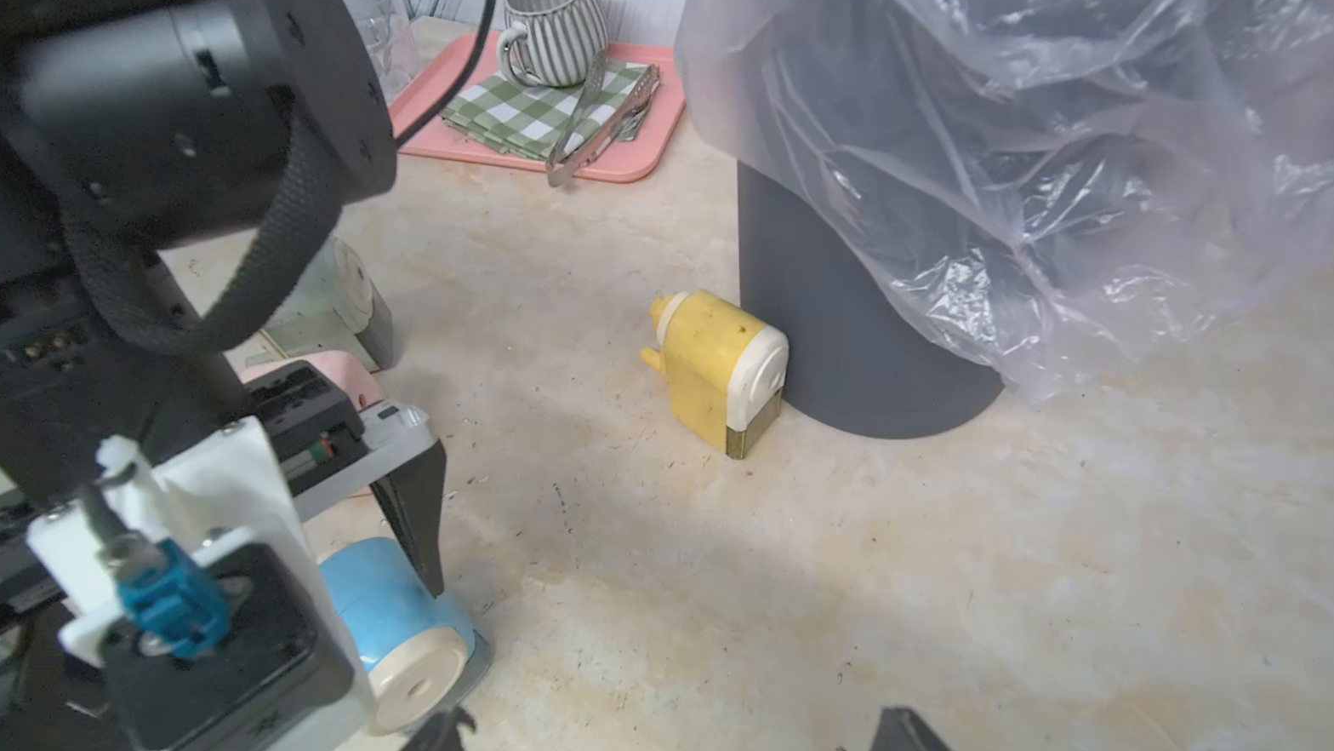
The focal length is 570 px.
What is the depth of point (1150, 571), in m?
0.30
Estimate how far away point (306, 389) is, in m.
0.19
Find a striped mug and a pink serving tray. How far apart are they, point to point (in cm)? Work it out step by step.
Striped mug: at (553, 36), depth ≈ 53.4 cm
Pink serving tray: at (627, 160), depth ≈ 51.0 cm
Offset across the image ≈ 13.8 cm
Depth offset = 53.4 - 51.0 = 2.4 cm
Distance = √(offset across the image² + depth offset²) = √(13.8² + 2.4²) = 14.0 cm
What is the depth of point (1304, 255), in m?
0.17
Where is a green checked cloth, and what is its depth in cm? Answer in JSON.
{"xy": [502, 114], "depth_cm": 54.9}
